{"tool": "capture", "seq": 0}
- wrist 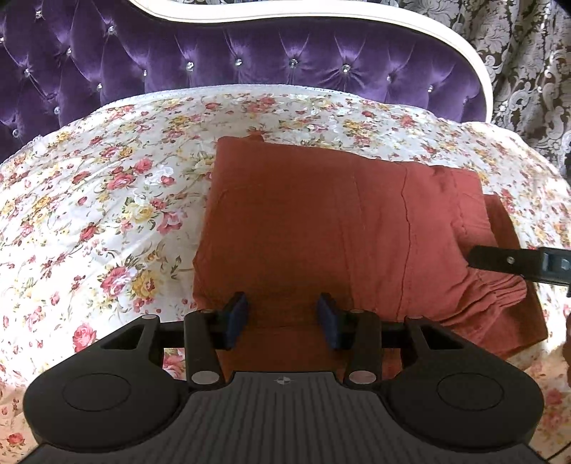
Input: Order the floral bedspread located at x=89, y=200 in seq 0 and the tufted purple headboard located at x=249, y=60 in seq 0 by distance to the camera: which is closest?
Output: floral bedspread
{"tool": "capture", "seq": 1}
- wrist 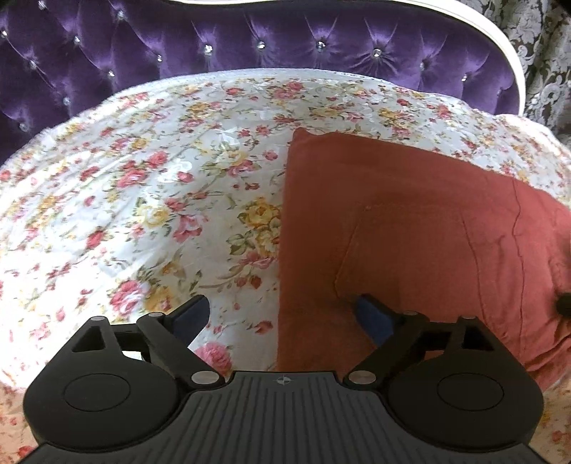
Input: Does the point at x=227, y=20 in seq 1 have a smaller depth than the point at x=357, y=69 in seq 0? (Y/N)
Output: Y
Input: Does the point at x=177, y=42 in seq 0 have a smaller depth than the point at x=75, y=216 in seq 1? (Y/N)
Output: N
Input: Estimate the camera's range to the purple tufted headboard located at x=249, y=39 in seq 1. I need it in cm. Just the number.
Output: 34.4
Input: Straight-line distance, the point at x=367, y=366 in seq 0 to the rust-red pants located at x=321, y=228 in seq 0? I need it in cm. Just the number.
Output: 10.4
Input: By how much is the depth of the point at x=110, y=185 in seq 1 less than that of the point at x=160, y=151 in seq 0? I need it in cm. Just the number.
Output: 6.2
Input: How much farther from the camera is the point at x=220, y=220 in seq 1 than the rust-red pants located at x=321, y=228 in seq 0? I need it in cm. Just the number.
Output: 2.7
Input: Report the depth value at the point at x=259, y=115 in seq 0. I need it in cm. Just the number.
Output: 33.9
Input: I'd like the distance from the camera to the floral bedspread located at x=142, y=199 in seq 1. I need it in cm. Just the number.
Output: 20.0
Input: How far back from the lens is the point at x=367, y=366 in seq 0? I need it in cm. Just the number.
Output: 6.6
